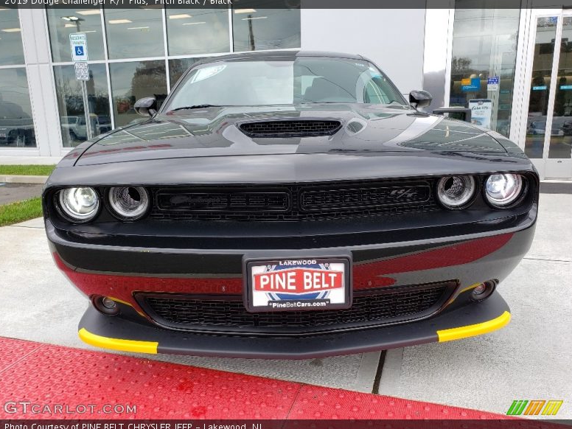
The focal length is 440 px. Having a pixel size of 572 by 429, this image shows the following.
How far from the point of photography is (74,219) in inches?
64.0

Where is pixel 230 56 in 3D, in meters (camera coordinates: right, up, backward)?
(-0.39, 1.12, -3.09)

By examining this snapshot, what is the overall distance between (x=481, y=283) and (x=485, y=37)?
613 cm

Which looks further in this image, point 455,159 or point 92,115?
point 92,115

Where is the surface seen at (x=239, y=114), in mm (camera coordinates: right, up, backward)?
(-229, 489, -2137)

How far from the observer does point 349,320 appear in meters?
1.63

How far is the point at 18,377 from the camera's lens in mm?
1874

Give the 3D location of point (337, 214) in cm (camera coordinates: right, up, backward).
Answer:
(19, 0, -159)

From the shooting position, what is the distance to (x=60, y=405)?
1.69 meters

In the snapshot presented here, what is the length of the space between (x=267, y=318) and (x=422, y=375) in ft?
2.44

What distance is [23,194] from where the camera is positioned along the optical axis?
21.1 feet

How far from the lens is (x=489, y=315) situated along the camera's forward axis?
1691mm

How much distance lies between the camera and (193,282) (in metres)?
1.50

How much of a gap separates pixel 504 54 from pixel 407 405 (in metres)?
6.47

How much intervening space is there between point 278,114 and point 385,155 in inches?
26.3

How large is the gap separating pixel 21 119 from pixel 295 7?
22.6ft

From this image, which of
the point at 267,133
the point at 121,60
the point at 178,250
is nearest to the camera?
the point at 178,250

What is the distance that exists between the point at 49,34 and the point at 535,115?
9605 mm

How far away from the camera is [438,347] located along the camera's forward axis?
204 centimetres

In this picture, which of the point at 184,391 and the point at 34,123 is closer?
the point at 184,391

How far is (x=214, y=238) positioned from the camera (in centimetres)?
149

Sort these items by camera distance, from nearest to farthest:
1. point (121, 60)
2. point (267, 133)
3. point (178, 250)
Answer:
point (178, 250) → point (267, 133) → point (121, 60)
